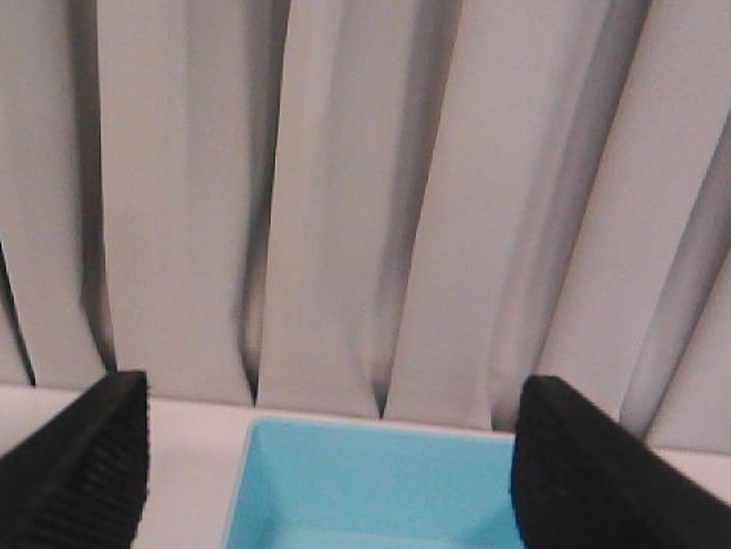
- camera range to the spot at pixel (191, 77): 50.6 centimeters
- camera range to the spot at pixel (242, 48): 51.2 centimeters
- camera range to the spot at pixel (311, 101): 51.2 centimeters
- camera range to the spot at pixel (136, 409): 10.5 centimeters
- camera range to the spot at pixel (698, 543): 7.3 centimeters
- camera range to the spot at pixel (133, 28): 48.9 centimeters
